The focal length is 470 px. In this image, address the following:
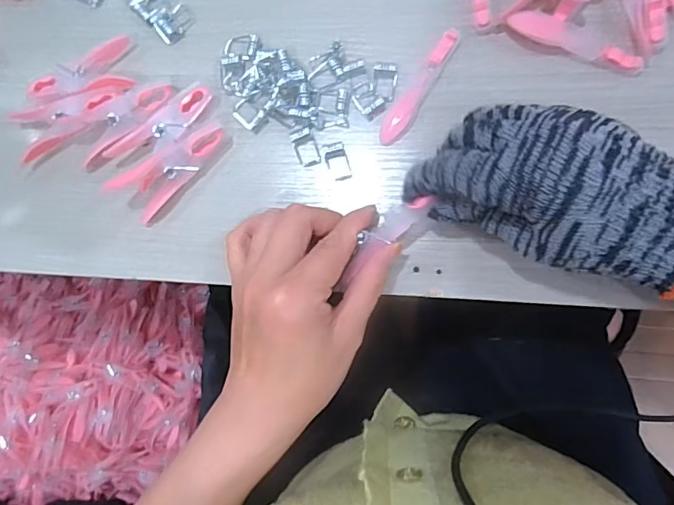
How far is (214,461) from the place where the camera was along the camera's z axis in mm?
254

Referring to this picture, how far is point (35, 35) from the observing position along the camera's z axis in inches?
13.05

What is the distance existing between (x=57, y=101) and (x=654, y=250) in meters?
0.357

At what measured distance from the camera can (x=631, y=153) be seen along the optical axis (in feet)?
0.701

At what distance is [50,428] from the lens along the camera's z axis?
665 millimetres

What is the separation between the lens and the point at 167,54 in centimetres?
31.4

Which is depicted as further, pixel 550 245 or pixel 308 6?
pixel 308 6

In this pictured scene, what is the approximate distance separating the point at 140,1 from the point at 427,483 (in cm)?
35.5

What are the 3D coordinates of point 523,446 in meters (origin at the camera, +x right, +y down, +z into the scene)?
(0.126, 0.132, 0.321)

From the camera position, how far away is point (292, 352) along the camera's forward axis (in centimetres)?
23.2

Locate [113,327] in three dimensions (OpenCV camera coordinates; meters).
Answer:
(-0.326, 0.110, 0.684)

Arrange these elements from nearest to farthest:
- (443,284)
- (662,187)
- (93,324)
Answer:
(662,187), (443,284), (93,324)

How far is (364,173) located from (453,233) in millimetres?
65

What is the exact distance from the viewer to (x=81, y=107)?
0.312 meters

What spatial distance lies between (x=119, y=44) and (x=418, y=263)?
246mm

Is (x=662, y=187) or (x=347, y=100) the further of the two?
(x=347, y=100)

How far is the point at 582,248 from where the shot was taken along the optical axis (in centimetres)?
21.8

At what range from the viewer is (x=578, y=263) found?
0.738 ft

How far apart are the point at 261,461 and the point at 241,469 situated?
0.035 ft

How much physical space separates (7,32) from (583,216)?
0.393 metres

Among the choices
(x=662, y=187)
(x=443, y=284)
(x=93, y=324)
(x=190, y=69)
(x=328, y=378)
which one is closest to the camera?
(x=662, y=187)

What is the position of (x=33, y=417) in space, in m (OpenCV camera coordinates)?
(-0.435, 0.237, 0.671)

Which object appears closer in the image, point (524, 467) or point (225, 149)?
point (524, 467)
